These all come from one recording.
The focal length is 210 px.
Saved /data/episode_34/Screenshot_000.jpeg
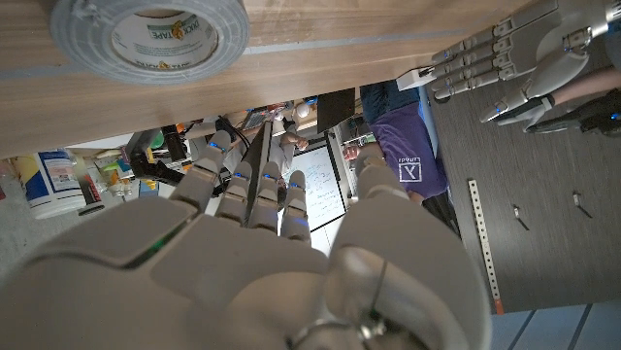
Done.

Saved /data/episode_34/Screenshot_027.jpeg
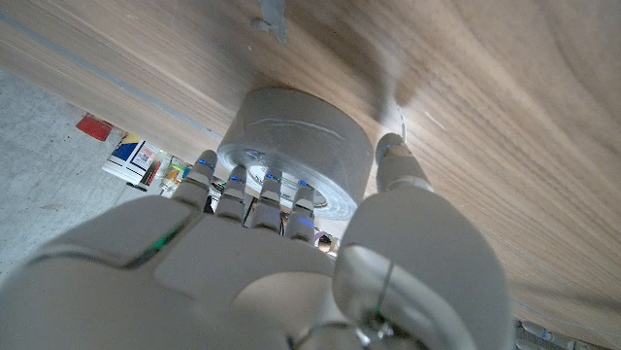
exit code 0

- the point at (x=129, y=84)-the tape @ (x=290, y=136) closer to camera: tape @ (x=290, y=136)
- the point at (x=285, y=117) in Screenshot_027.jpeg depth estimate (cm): 14.7
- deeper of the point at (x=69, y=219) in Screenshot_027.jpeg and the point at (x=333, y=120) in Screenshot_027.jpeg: point at (x=69, y=219) in Screenshot_027.jpeg
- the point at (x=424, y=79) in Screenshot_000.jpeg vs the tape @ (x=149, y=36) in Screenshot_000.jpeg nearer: tape @ (x=149, y=36) in Screenshot_000.jpeg
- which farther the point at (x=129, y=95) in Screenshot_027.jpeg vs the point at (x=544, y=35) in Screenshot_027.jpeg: point at (x=129, y=95) in Screenshot_027.jpeg
